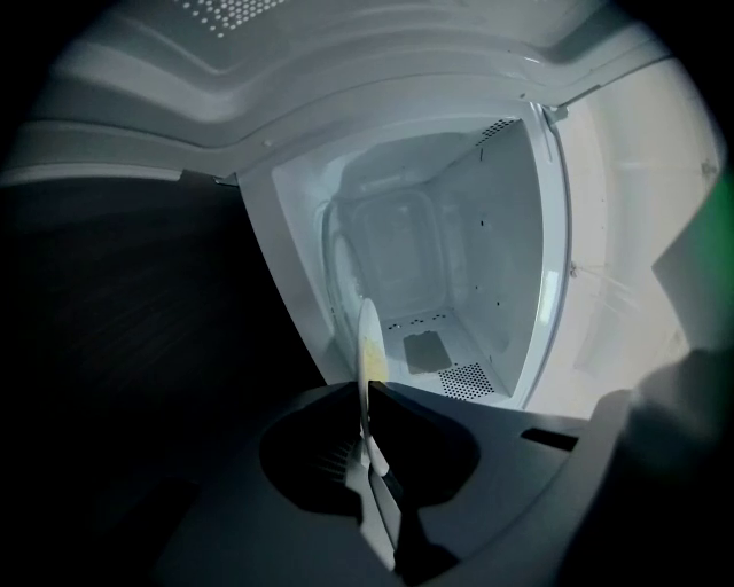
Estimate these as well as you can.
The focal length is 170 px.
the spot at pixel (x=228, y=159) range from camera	6.6 centimeters
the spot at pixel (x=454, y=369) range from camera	24.4 centimeters
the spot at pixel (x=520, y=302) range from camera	14.3 centimeters
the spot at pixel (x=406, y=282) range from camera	36.8 centimeters
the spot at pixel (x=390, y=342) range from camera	34.4 centimeters
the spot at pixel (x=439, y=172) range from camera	22.0 centimeters
